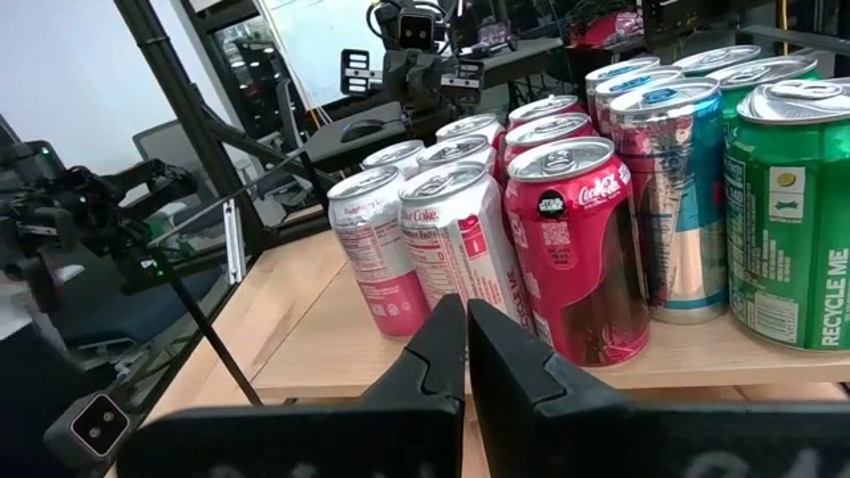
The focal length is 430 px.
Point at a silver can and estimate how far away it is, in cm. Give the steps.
Position in the image: (456, 238)
Edges: (414, 265), (508, 240)
Apparent span = √((508 − 414)² + (265 − 240)²) = 97 px
Real span ≈ 5.7 cm
Depth = focal length × real span ÷ apparent span = 430 × 5.7 ÷ 97 = 25.3 cm
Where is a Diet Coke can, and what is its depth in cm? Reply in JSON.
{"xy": [364, 206], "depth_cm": 28.6}
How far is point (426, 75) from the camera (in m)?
0.567
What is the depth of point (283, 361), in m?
0.363
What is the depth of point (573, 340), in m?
0.246
